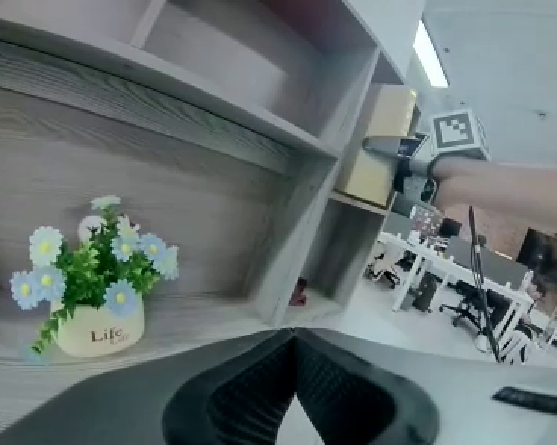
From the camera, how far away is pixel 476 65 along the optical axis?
65.56 inches

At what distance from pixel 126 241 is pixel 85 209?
113 millimetres

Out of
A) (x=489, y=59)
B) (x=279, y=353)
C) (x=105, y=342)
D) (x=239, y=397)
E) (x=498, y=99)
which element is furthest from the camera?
(x=498, y=99)

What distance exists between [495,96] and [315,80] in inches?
129.39

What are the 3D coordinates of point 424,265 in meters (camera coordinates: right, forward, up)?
(1.908, 2.644, -0.592)

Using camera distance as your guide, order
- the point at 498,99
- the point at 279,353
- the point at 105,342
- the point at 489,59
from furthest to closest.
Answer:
the point at 498,99 → the point at 489,59 → the point at 105,342 → the point at 279,353

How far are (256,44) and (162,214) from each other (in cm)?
32.3

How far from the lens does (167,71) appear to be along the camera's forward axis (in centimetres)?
17.8

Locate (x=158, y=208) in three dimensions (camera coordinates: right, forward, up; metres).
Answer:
(-0.191, 0.343, 0.021)

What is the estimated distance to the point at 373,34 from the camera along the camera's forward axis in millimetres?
292

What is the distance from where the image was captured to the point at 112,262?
0.790 ft

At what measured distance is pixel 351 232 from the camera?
61.1 centimetres

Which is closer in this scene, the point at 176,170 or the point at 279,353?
the point at 279,353

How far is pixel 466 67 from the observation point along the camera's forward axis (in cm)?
176.4

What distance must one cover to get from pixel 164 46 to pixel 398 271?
3.891m

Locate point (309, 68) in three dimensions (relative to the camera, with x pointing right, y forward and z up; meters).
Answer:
(0.058, 0.399, 0.309)

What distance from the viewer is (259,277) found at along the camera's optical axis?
472mm

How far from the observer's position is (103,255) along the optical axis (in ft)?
0.787

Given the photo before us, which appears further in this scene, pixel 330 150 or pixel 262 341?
pixel 330 150

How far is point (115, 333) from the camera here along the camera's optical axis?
241 millimetres

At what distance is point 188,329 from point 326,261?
0.429 m

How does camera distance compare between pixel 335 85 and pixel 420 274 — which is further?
pixel 420 274

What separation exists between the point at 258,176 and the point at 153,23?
0.302 meters
